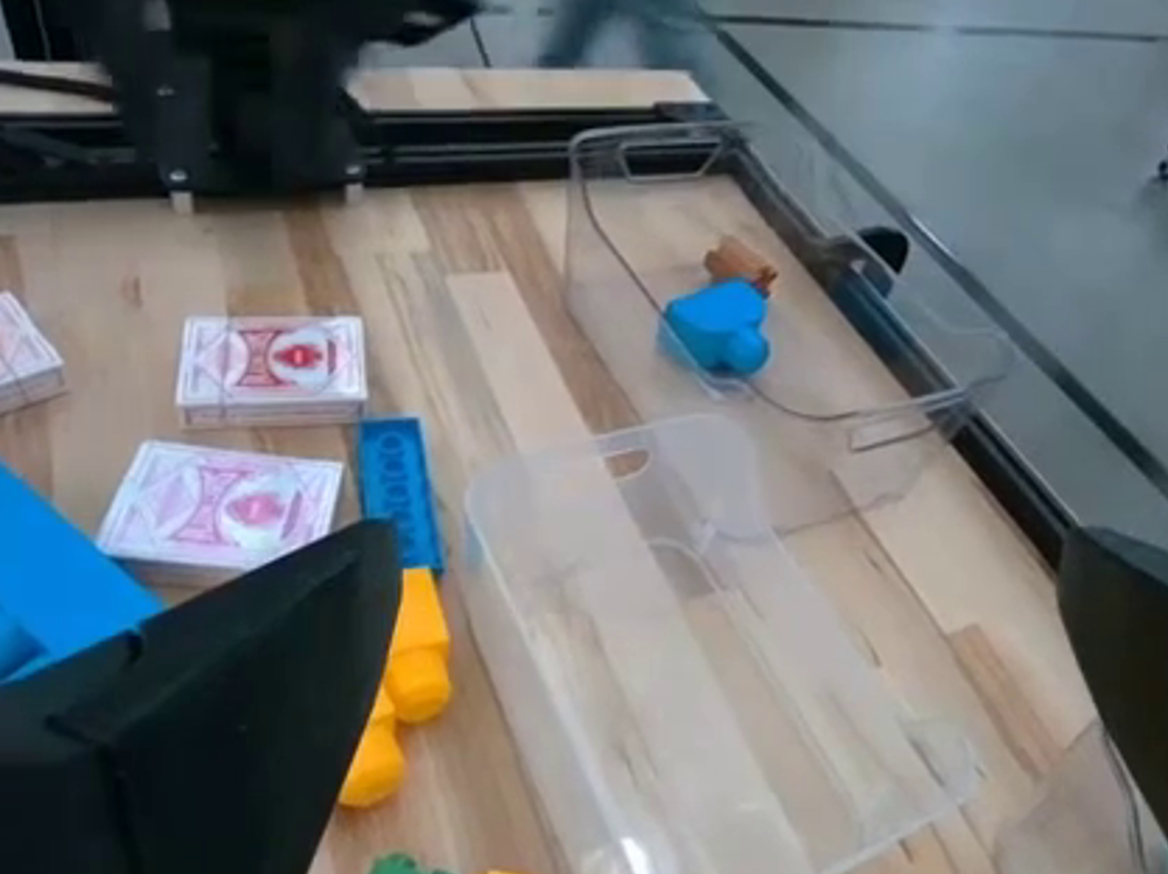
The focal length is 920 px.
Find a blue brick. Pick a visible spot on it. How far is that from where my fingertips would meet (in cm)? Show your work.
Where the fingertips would meet: pixel (737, 560), depth: about 10.9 cm
Blue brick: pixel (390, 438), depth: about 46.8 cm
Forward = object depth - fingertip depth = 46.8 - 10.9 = 35.9 cm
Right of the fingertips: about -14.3 cm
Down from the fingertips: about -0.1 cm
Total distance = sqrt(forward^2 + right^2 + down^2) = sqrt(35.9^2 + (-14.3)^2 + (-0.1)^2) = 38.6 cm
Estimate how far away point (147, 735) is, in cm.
6.2
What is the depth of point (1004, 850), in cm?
39.5
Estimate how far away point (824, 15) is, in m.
3.667
